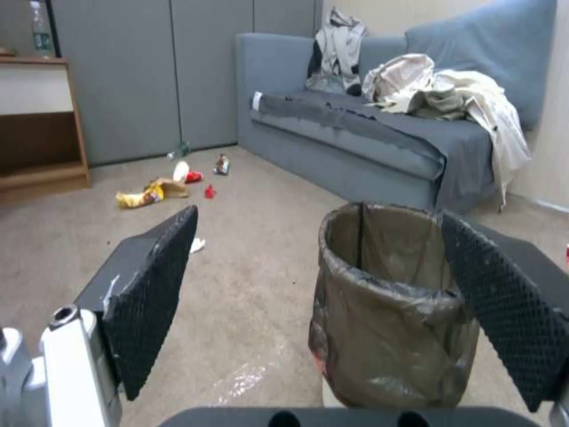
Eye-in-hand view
- the spot at pixel [24, 167]–the trash can seen at [389, 308] distance: 160.1cm.
- the trash can seen at [389, 308] compared to the spot at pixel [126, 184], nearer: The trash can seen at [389, 308].
- the spot at pixel [403, 387] z-depth: 33.9cm.
